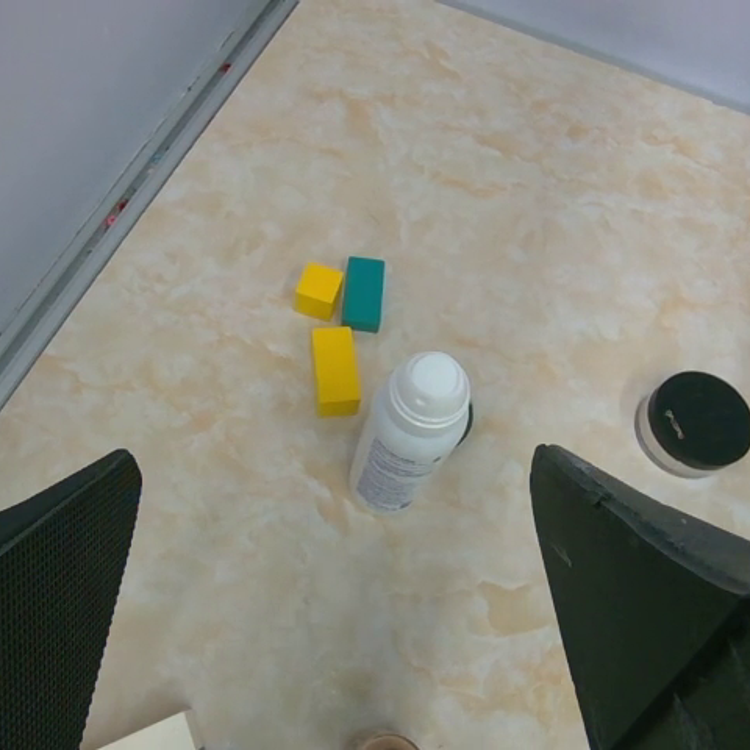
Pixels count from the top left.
Q1. What direction, left or right, puts the gripper in line with the black round compact?
A1. right

Q2. Which of the white bottle and the teal block sits nearer to my fingertips?
A2. white bottle

Q3. how far ahead of the gripper tips is the black round compact along its axis
I need it in cm. Roughly is fine. Number only.
A3. 16

